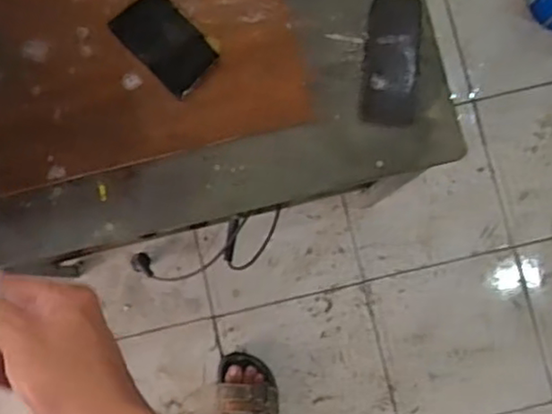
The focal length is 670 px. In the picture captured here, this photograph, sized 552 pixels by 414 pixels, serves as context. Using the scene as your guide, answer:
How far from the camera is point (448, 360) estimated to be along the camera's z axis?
1.28 m

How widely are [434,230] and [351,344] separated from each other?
0.27 meters

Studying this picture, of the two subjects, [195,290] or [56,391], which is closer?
[56,391]

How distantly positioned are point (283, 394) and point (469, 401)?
0.34 meters

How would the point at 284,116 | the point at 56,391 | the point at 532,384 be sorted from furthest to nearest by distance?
the point at 532,384 → the point at 284,116 → the point at 56,391

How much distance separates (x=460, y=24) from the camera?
134.9 centimetres

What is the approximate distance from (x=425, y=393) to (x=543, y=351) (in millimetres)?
237

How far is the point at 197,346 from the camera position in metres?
1.29

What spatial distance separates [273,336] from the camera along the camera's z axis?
1.29m

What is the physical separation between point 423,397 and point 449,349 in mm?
101

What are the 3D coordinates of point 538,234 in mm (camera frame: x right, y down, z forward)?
(502, 52, 1305)

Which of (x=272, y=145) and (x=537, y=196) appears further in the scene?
(x=537, y=196)

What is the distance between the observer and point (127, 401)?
0.39 meters

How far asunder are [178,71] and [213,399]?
73.7 centimetres

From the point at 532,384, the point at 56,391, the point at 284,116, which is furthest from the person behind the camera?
the point at 532,384

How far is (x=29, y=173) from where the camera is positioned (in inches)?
28.50

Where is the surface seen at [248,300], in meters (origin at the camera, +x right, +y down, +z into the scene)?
(-0.052, 0.179, 1.290)

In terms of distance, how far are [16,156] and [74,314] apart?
0.37 metres

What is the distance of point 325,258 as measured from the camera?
51.48 inches

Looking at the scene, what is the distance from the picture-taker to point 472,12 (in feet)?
4.41

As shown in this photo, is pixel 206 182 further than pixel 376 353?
No

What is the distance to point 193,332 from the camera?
4.242 feet

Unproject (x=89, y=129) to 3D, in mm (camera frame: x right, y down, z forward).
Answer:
(-203, -84, 724)
